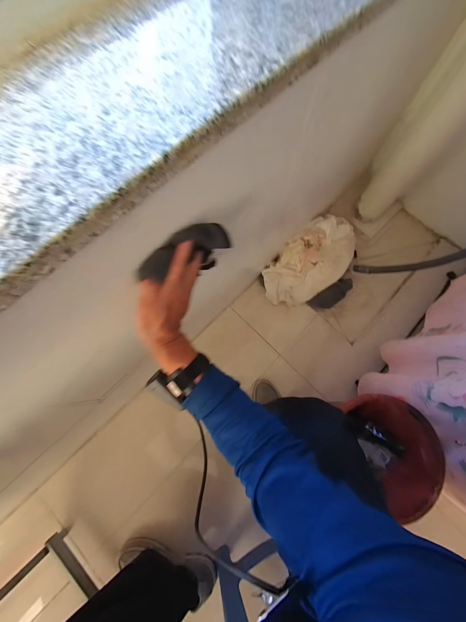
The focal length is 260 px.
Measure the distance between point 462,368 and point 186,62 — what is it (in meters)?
0.700

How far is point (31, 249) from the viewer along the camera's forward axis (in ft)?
0.623

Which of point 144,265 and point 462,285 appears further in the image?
point 462,285

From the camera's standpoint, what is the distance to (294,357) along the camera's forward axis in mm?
901

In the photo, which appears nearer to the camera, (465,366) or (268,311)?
(465,366)

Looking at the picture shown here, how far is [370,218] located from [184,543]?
1262 millimetres

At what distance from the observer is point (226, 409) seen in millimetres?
354

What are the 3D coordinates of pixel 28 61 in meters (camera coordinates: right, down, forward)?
(-0.177, -0.216, 0.227)

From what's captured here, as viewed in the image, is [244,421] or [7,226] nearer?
[7,226]

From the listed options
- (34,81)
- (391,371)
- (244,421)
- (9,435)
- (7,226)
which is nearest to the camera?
(7,226)

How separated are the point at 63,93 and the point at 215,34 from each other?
150mm

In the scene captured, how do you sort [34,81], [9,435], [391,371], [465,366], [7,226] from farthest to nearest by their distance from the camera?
[391,371]
[9,435]
[465,366]
[34,81]
[7,226]

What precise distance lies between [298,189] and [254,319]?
47.3 cm

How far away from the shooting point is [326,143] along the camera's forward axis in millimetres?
819

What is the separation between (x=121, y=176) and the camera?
0.676ft

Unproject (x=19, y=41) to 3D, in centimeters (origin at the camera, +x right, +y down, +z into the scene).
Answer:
(-18.4, -23.4, 22.6)

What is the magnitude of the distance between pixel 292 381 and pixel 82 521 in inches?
29.59

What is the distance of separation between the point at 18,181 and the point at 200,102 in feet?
0.528

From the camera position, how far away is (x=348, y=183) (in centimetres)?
91.2

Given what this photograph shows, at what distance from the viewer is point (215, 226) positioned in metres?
0.374

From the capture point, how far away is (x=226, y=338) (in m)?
0.913

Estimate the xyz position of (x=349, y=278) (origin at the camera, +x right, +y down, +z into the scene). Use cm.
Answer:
(39.3, -11.0, 87.2)

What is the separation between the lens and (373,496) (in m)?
0.374
